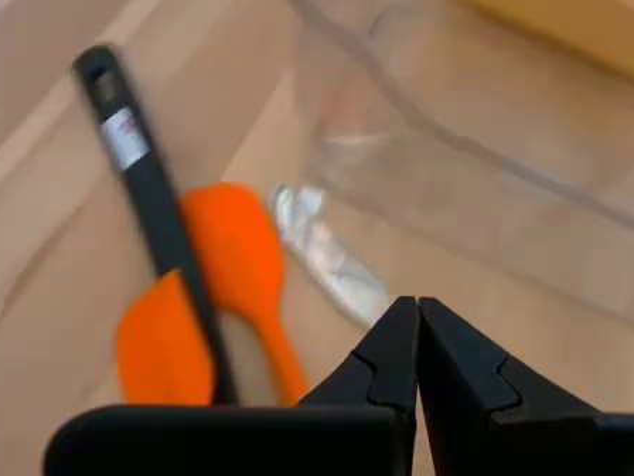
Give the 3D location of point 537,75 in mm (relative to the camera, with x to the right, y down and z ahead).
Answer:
(140, -104, 277)

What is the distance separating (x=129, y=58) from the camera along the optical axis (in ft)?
0.826

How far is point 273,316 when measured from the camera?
7.89 inches

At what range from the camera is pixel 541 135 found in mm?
259

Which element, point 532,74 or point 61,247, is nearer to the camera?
point 61,247

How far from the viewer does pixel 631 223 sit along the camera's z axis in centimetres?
24.2

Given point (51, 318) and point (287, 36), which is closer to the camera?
point (51, 318)

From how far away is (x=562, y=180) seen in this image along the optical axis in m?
0.249

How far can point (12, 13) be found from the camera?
25.3 centimetres

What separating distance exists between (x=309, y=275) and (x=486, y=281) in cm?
8.8

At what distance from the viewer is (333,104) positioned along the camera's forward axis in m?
0.254

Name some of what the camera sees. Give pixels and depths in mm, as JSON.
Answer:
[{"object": "orange spatula", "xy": [170, 343], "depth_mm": 188}]

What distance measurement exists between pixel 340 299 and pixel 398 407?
15.4 centimetres

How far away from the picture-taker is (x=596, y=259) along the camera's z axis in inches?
9.10

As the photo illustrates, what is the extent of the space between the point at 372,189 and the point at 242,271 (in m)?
0.078

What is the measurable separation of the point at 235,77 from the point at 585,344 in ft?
0.752

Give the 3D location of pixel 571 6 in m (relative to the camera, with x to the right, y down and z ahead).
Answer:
(0.149, -0.137, 0.252)

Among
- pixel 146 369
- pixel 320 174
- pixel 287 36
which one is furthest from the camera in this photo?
pixel 287 36
